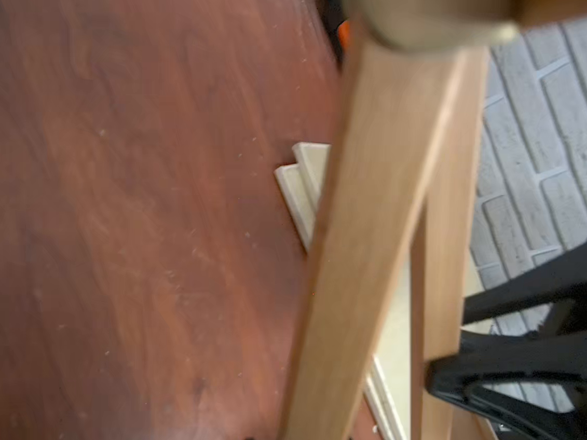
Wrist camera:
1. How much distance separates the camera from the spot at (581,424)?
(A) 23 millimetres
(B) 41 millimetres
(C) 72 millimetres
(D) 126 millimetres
D
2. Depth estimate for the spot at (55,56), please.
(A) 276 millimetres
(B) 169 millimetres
B
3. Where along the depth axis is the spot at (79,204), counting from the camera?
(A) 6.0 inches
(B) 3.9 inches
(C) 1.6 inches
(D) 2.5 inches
A
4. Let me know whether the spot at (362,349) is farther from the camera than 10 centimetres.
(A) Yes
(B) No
B
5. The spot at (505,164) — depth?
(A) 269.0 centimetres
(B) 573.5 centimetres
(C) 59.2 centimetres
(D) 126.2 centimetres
C
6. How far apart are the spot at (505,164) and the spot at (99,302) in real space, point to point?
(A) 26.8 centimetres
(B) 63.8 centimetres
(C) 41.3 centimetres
B
